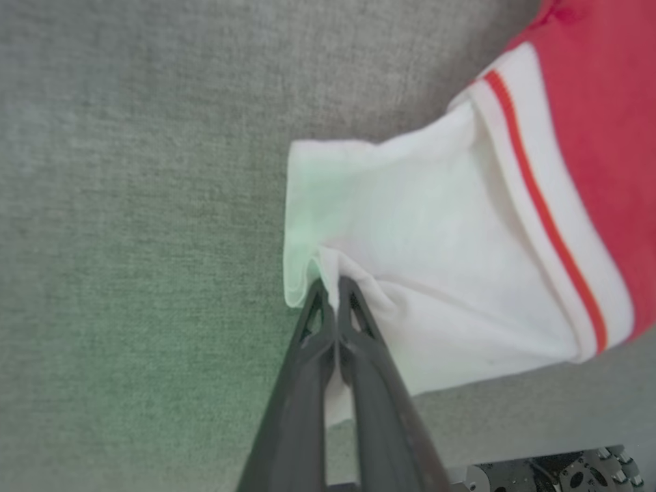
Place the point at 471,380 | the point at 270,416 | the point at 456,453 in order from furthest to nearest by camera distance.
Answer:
the point at 456,453
the point at 471,380
the point at 270,416

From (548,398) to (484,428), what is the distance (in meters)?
0.031

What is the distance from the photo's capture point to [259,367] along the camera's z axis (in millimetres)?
104

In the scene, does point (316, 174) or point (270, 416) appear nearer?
point (270, 416)

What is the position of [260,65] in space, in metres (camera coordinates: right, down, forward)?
(-0.017, -0.044, 0.084)

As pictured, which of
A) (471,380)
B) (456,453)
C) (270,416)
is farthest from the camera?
(456,453)

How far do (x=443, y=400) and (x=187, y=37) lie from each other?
0.461 feet

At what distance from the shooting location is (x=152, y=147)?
0.271 ft

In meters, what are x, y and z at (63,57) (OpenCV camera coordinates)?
(-0.059, -0.043, 0.076)

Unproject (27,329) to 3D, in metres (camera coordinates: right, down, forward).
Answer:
(-0.080, 0.022, 0.087)

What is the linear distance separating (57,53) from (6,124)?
20mm

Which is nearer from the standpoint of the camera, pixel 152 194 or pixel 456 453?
pixel 152 194

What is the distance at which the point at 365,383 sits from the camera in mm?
68

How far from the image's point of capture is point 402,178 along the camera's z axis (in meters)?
0.091

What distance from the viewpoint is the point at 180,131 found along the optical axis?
0.273 ft

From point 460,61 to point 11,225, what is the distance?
0.405 feet

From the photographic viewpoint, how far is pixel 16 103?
7.5 cm

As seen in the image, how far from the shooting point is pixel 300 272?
0.321 feet

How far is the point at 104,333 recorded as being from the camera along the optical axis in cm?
9.1

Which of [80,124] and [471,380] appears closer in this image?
[80,124]

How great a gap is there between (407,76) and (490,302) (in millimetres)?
71

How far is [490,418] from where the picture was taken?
0.440 ft
